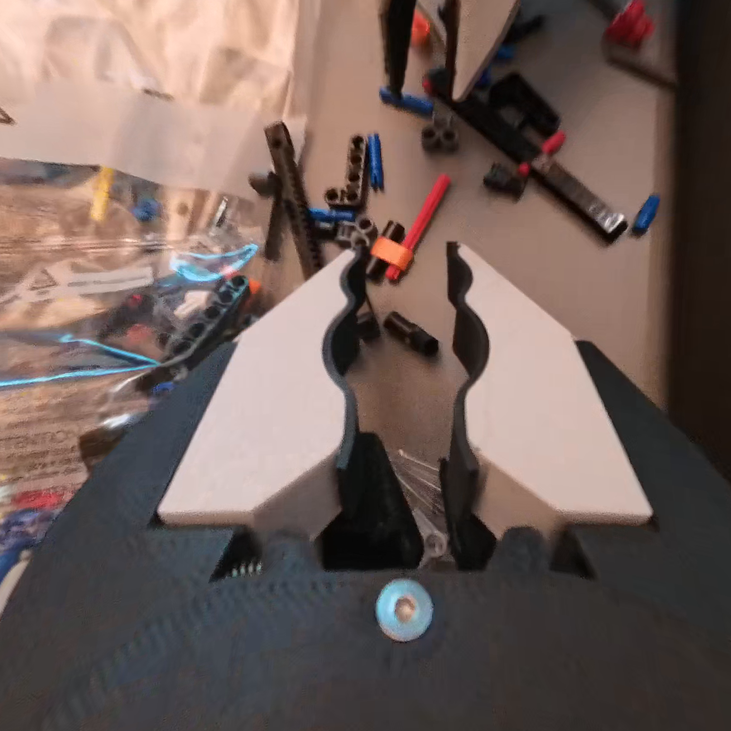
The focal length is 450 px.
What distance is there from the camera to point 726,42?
0.435ft

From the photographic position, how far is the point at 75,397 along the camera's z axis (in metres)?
0.142

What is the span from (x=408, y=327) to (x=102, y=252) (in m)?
0.110

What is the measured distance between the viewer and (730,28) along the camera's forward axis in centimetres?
13.2

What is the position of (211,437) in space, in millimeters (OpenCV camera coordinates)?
(-24, 10, 79)

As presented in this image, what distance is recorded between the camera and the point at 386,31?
0.105 metres

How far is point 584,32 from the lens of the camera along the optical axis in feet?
0.531

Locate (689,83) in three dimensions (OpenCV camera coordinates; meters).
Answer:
(0.122, -0.107, 0.142)

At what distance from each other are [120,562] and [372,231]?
13.5 centimetres

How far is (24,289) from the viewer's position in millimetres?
153

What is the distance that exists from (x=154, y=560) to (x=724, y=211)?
178 mm

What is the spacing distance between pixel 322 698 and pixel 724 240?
0.539 feet

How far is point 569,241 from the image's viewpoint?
0.160 m

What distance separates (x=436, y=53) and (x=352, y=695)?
21.3 cm

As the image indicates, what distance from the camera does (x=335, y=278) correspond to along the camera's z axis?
113mm

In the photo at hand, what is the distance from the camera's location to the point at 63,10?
19.2 cm

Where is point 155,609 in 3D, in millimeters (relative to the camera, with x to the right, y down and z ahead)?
(-24, 27, 61)
